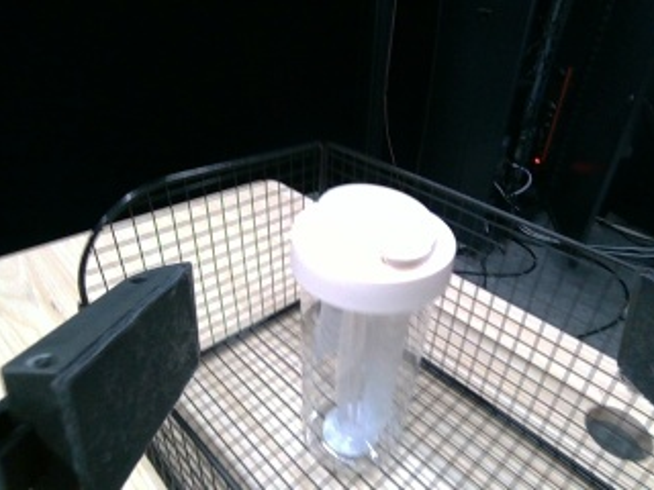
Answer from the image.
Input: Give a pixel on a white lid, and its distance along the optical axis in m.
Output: (375, 246), 0.204 metres
